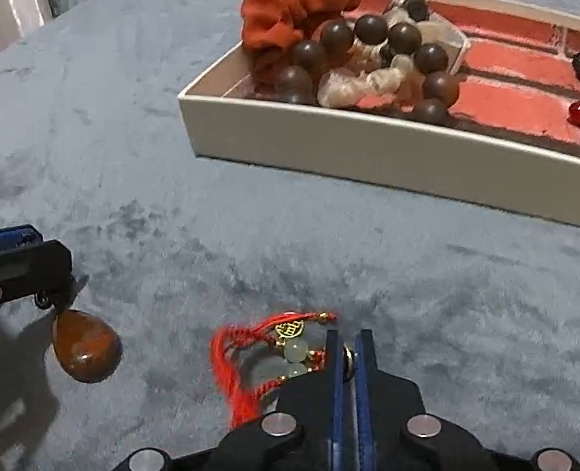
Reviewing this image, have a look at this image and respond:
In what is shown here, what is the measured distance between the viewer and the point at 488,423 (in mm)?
103

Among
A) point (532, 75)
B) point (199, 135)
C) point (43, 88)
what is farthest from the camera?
point (43, 88)

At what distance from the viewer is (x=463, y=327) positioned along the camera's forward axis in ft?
0.415

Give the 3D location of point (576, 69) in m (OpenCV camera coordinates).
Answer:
(0.214, -0.130, 0.249)

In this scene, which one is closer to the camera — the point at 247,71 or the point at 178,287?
the point at 178,287

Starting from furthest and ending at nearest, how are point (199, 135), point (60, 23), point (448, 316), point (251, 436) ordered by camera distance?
point (60, 23) → point (199, 135) → point (448, 316) → point (251, 436)

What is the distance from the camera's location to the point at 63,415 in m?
0.123

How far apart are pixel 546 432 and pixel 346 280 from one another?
8.5 cm

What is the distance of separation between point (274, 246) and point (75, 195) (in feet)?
0.392

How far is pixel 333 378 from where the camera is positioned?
96 millimetres

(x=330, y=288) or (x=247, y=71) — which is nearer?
(x=330, y=288)

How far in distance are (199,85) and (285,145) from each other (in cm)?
5.9

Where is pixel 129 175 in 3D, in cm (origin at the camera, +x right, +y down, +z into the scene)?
(-8.5, -3.1, 20.8)

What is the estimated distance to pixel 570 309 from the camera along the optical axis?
4.88 inches

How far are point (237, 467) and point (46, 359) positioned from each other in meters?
0.113

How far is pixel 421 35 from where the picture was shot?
203 millimetres

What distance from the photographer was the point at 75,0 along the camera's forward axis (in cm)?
128.4

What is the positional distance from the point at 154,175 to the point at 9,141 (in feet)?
0.535

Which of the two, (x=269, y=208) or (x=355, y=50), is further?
(x=355, y=50)

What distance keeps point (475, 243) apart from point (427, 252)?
0.020 metres

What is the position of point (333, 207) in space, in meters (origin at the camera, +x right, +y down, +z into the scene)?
(0.018, -0.012, 0.173)

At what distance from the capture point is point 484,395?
0.109 m

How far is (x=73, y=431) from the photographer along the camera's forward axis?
0.119 metres
